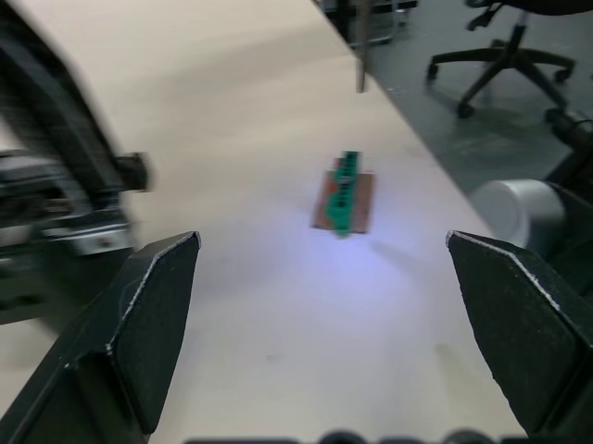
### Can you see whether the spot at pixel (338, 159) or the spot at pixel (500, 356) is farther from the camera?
the spot at pixel (338, 159)

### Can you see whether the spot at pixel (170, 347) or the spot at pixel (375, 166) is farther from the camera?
the spot at pixel (375, 166)

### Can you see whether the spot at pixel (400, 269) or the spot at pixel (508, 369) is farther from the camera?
the spot at pixel (400, 269)

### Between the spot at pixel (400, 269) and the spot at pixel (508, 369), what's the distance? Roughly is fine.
approximately 9 cm

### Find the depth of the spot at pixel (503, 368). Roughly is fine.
approximately 8 cm

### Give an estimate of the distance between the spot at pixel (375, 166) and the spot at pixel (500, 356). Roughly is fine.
approximately 14 cm

